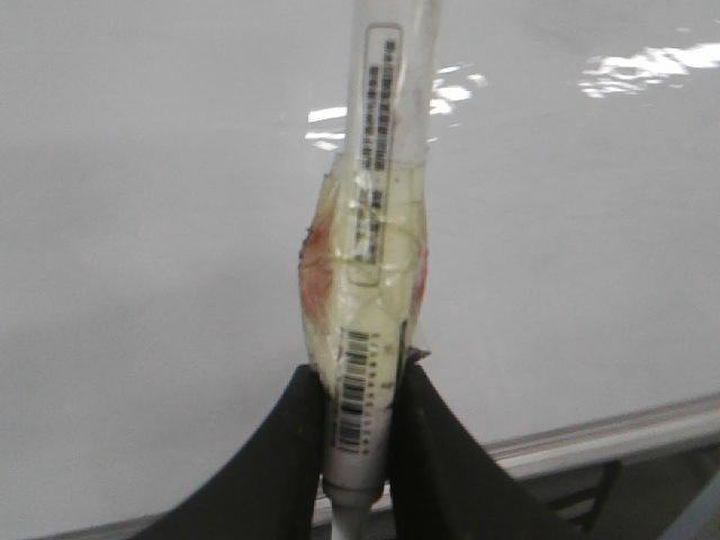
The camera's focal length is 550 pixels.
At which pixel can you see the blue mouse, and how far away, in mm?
not in frame
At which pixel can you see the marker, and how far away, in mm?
(376, 226), 95 millimeters
